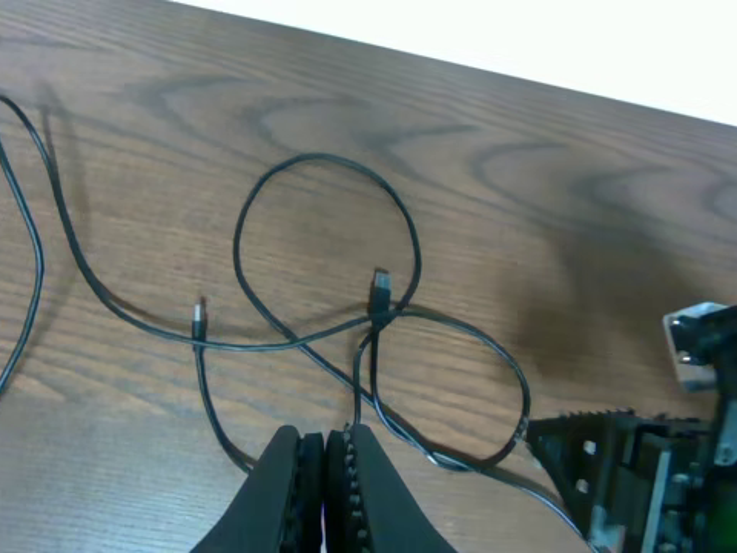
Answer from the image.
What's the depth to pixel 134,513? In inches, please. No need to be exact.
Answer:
13 in
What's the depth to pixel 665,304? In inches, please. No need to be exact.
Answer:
19 in
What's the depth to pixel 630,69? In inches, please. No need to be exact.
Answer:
19 in
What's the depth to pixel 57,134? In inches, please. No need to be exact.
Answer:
15 in
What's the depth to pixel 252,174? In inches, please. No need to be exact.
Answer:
16 in
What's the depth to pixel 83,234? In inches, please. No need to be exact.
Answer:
14 in
